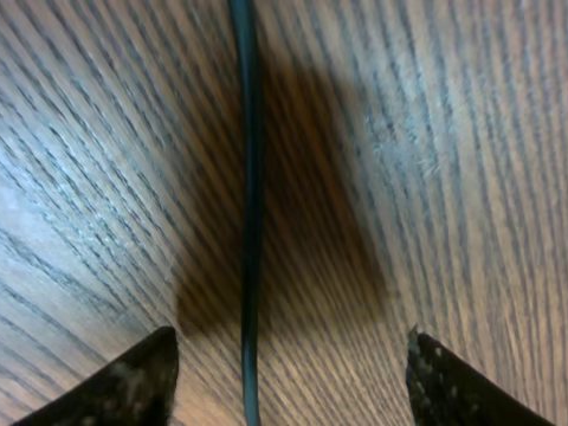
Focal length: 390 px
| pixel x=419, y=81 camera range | 0.08 m |
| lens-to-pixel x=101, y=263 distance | 0.09 m |
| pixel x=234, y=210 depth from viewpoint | 0.09 m |
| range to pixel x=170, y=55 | 0.07 m |
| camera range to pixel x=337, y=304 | 0.10 m |
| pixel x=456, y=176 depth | 0.09 m |
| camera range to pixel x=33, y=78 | 0.07 m |
